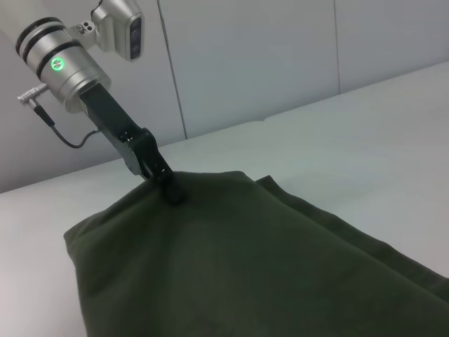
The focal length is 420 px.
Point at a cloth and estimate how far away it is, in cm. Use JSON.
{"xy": [243, 260], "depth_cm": 38.2}
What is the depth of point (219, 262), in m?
0.38
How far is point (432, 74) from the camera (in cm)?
98.1
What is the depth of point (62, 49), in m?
0.42
